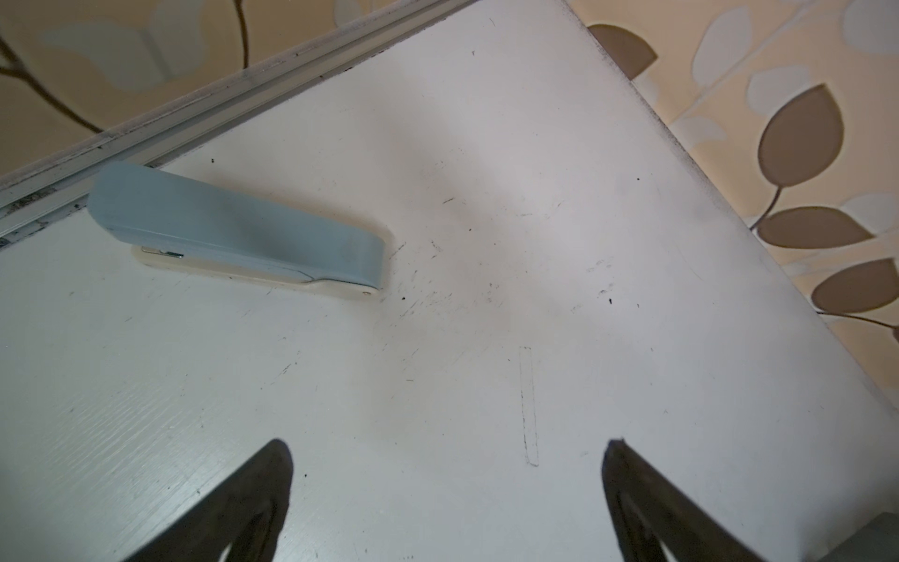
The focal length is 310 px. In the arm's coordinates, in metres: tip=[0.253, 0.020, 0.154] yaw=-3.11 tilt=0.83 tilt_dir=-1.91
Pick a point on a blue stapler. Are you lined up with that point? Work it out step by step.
Blue stapler: at (198, 227)
Spot straight below the gripper: (370, 416)
Offset right in the image ≈ -0.105 m
Offset up in the image ≈ 0.096 m
Image right, in the arm's axes = (cos(yaw), sin(yaw)) = (cos(-3.11), sin(-3.11)) = (-1.000, -0.032)
Image up, in the arm's axes = (-sin(yaw), cos(yaw)) = (0.032, -1.000)
Move = offset right × image right + offset up × image up = -0.105 × (-1.000, -0.032) + 0.096 × (0.032, -1.000) = (0.108, -0.093) m
New position = tip + move = (0.253, 0.020) + (0.108, -0.093) = (0.361, -0.073) m
Length of the move = √(0.108² + (-0.093)²) = 0.143 m
Lined up (within 0.02 m)? 0.143 ≥ 0.02, so no
